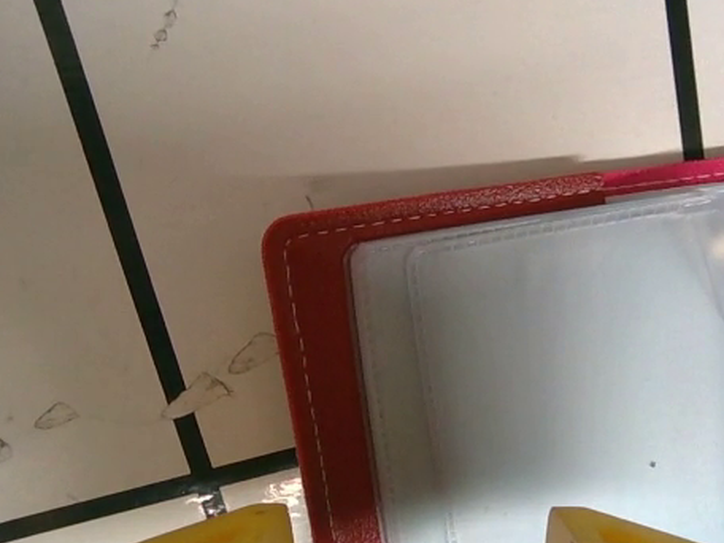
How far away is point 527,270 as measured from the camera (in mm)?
103

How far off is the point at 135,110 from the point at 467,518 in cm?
8.9

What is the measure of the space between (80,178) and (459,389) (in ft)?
0.233

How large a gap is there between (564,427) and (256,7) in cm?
8.7

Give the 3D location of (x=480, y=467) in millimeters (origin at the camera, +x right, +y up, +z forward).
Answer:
(21, -35, 108)

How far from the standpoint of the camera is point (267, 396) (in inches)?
4.43

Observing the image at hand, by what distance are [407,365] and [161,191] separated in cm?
5.0

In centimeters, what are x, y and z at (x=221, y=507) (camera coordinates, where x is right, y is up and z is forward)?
(-2.6, -4.4, 11.5)

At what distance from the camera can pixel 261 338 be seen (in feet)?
0.364

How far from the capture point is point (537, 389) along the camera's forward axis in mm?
106

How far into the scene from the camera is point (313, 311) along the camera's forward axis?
0.102 meters

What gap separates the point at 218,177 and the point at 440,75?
0.133ft

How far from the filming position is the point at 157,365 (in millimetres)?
111

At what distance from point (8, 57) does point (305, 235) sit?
0.173ft

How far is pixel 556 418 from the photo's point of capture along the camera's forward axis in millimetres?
107

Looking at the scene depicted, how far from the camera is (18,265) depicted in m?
0.107

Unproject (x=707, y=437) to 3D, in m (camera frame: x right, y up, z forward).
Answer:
(0.063, -0.030, 0.109)

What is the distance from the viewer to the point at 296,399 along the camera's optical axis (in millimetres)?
105
